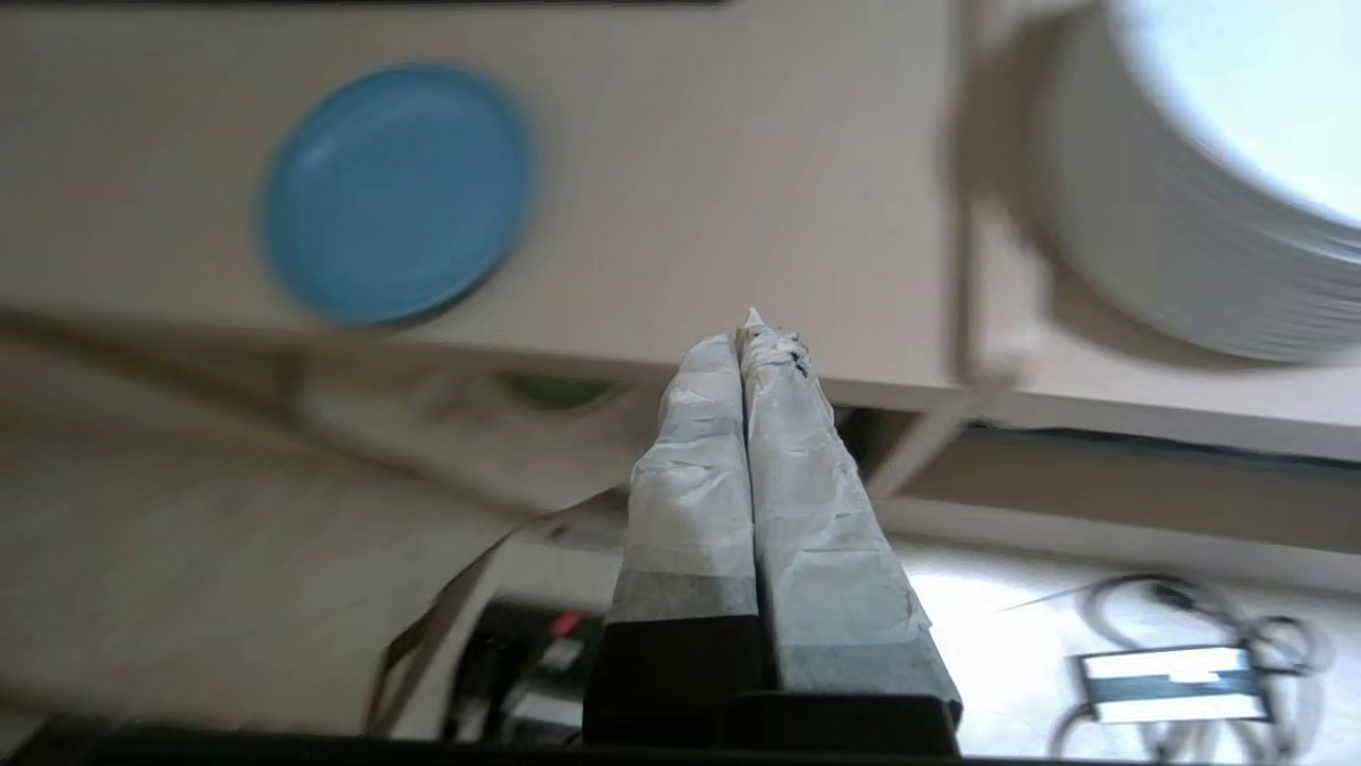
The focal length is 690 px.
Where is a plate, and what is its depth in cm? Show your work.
Pixel: (395, 188)
Endpoints: (268, 264), (526, 123)
Size in the image = √((526 - 268)² + (264 - 123)²) = 294 px
Real size ≈ 19.7 cm
Depth = focal length · real size / size in the image = 690 · 19.7 / 294 = 46.2 cm
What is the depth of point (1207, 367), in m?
0.357
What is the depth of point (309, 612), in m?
1.316
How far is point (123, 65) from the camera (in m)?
0.541
